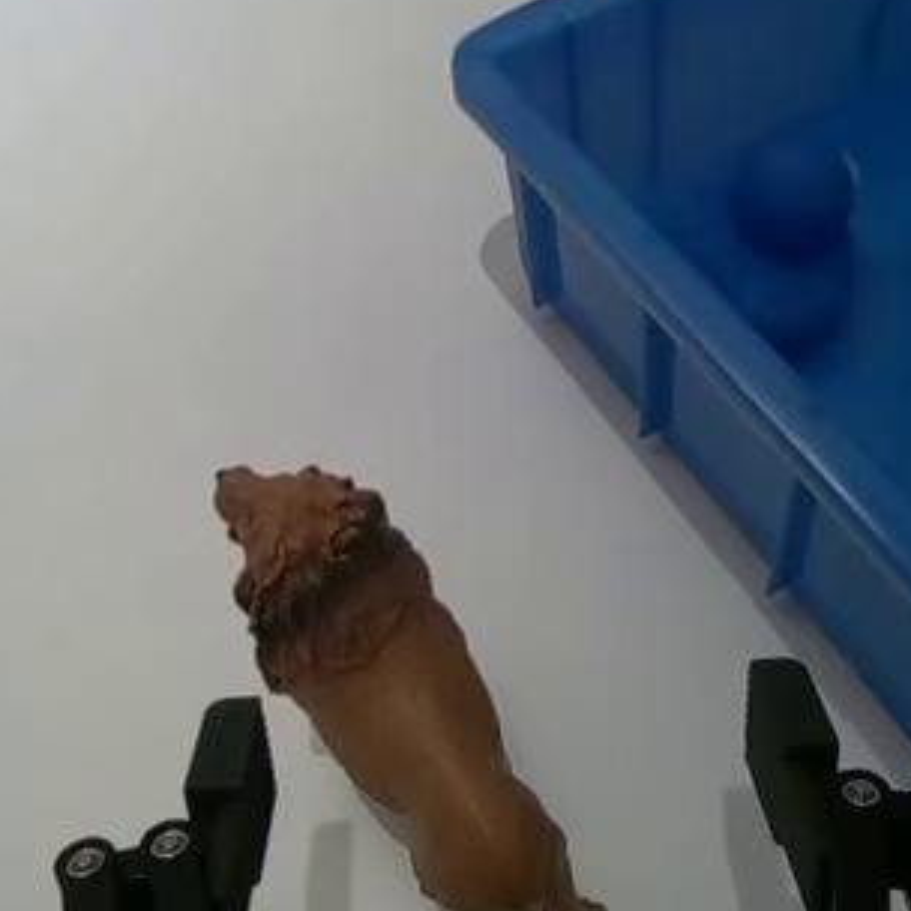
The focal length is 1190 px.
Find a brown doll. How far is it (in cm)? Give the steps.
Pixel: (397, 702)
Opposite edges: (328, 750), (481, 672)
Size in pixels = √((481 − 328)² + (750 − 672)²) = 172 px
Actual size ≈ 2.7 cm
Distance = focal length × actual size / size in pixels = 1190 × 2.7 / 172 = 18.7 cm
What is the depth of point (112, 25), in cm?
38.0
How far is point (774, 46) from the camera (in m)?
0.292
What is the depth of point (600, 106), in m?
0.275
